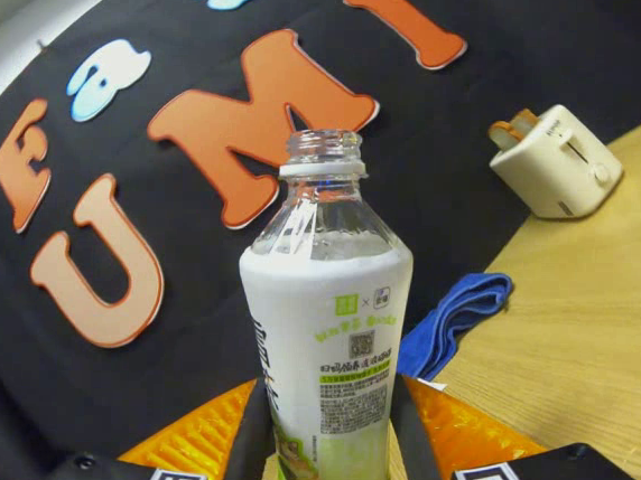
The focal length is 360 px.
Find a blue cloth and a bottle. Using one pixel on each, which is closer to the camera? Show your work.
Blue cloth: pixel (473, 300), depth ≈ 45.8 cm
Bottle: pixel (328, 259), depth ≈ 9.5 cm
Compare the depths: 9.5 < 45.8
Closer to the camera: bottle
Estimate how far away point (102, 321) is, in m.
0.534
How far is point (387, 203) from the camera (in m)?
0.619
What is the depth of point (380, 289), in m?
0.098
